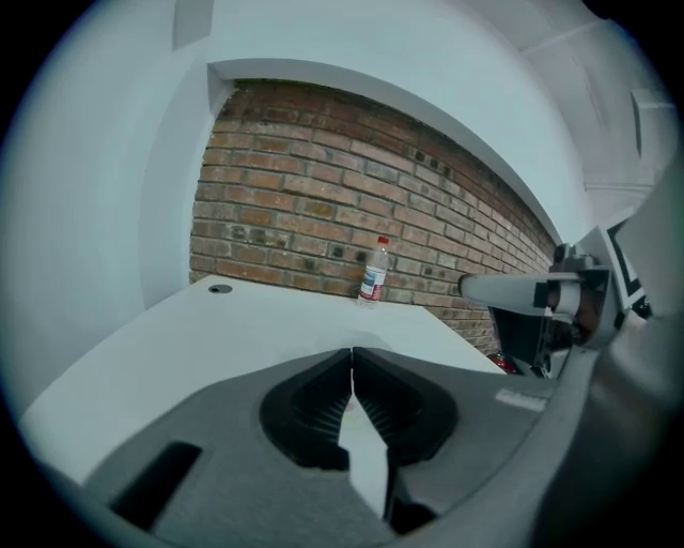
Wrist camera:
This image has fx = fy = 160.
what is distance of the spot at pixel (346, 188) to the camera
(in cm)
Estimated at 47.1cm.
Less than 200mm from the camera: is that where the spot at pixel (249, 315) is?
no
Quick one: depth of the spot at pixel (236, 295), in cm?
Close to 38.1cm.
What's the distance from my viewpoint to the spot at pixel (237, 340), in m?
The depth is 0.242m.
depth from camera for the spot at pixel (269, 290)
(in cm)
Roughly 46.7cm from the viewpoint.
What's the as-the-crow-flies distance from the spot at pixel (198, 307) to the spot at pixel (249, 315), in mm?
That's roughly 122mm.
